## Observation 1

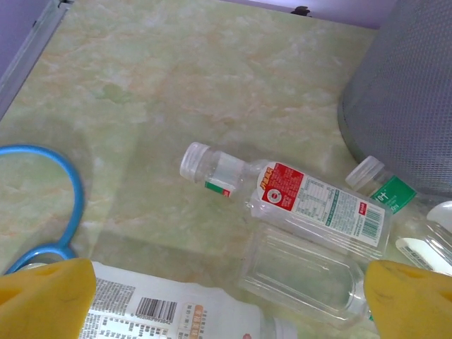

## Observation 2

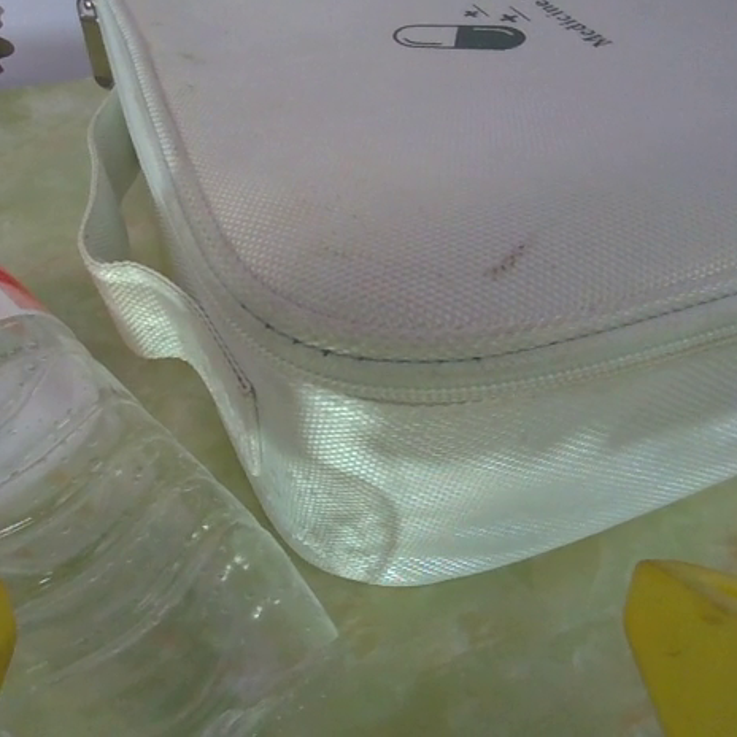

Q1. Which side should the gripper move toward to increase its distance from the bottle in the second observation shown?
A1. Right

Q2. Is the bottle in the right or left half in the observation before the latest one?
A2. Right

